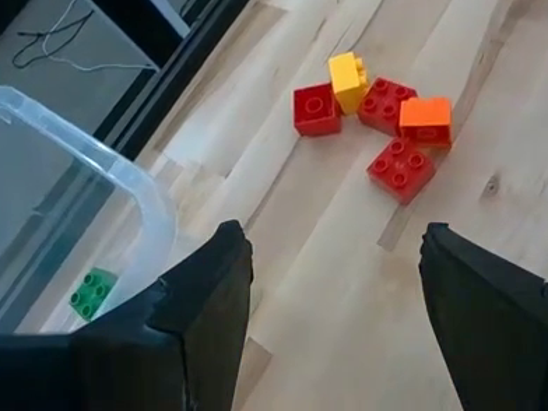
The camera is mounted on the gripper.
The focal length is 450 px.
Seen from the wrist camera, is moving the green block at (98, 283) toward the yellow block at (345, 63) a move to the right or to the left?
right
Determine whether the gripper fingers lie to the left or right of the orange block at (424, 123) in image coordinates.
left
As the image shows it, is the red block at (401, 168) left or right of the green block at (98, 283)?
right
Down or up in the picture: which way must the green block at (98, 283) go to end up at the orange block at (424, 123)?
up
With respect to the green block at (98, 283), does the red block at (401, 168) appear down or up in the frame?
up
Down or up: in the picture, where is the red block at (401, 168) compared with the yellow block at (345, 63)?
down
